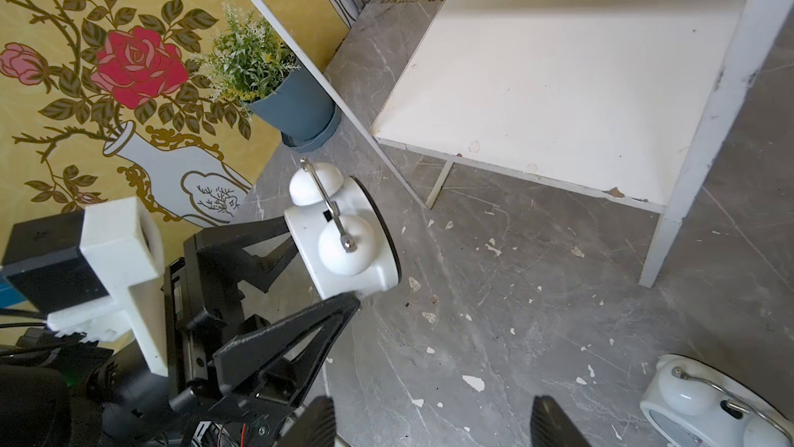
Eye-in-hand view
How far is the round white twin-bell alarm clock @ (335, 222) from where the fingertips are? approximately 130 millimeters
